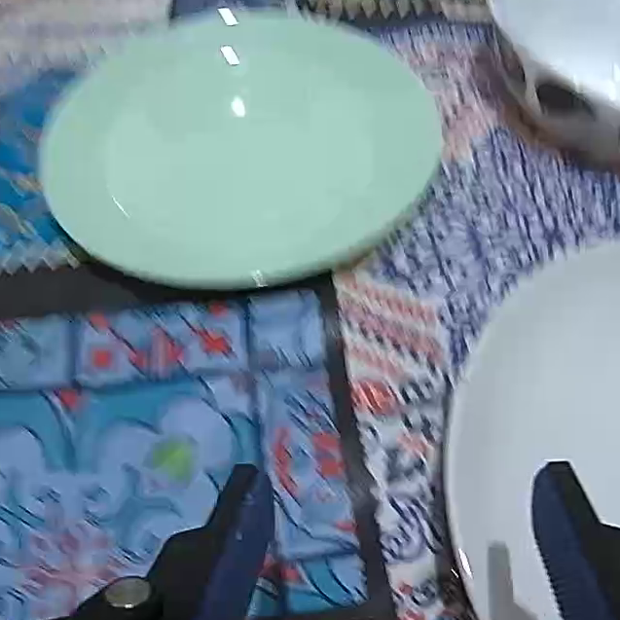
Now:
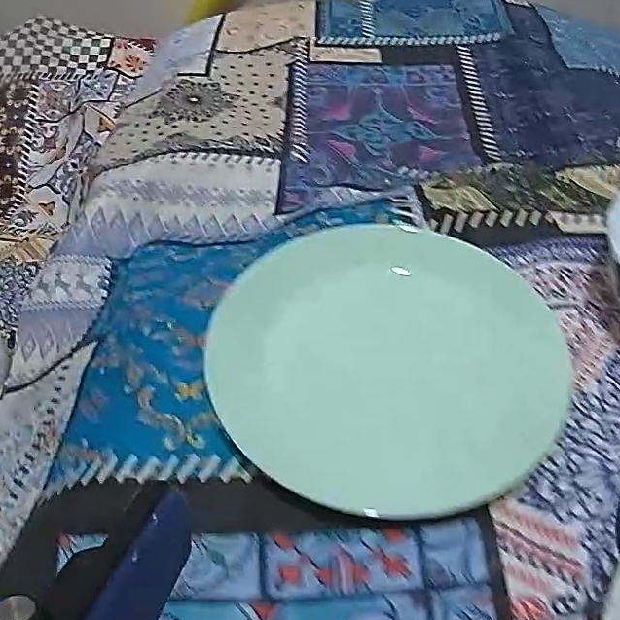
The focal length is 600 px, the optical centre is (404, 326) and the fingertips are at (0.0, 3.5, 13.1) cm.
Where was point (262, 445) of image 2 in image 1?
[86, 225]
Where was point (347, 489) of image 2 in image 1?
[166, 255]
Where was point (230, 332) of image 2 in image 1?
[71, 123]
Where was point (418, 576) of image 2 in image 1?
[241, 355]
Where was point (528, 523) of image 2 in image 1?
[377, 296]
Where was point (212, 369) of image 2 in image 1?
[48, 159]
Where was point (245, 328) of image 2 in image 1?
[88, 115]
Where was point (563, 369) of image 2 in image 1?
[430, 136]
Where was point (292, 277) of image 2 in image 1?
[144, 66]
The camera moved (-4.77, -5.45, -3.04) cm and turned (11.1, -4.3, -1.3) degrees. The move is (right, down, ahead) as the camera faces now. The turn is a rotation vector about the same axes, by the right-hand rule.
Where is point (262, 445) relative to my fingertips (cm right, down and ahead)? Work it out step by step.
Same point in image 1: (86, 225)
Lens distortion: too large to triangulate
Estimated depth ~ 25.9 cm
Right of the camera ~ -6.4 cm
Down from the camera ~ 5.3 cm
Offset = (right, down, depth) - fingertips = (-6.4, 5.3, 25.9) - (0.0, 3.5, 13.1) = (-6.4, 1.8, 12.8) cm
Would the fingertips close on that exact spot? no
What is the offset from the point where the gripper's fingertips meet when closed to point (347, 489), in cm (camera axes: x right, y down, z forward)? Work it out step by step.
Same point in image 1: (166, 255)
Lens distortion: too large to triangulate
Estimated depth ~ 25.0 cm
Right of the camera ~ -2.4 cm
Down from the camera ~ 7.0 cm
Offset = (right, down, depth) - fingertips = (-2.4, 7.0, 25.0) - (0.0, 3.5, 13.1) = (-2.4, 3.5, 11.9) cm
Would the fingertips close on that exact spot? no
